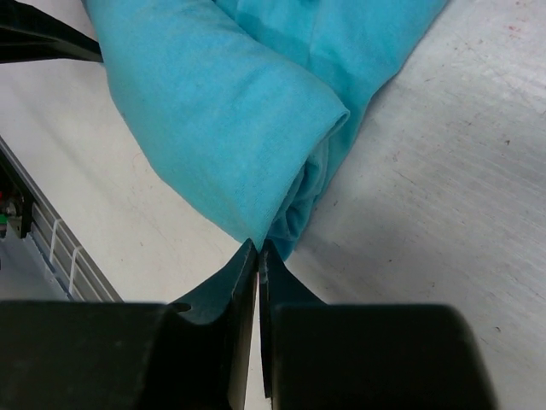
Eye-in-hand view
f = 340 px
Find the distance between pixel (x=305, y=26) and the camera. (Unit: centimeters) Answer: ~13.9 centimeters
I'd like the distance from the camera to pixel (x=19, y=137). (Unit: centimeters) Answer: ~38.2 centimeters
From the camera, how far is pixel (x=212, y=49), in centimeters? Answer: ~13.5 centimeters
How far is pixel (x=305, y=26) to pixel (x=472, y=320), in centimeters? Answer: ~13.5 centimeters
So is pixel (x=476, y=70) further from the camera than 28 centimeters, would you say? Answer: No
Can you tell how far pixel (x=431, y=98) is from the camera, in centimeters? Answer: ~12.4 centimeters
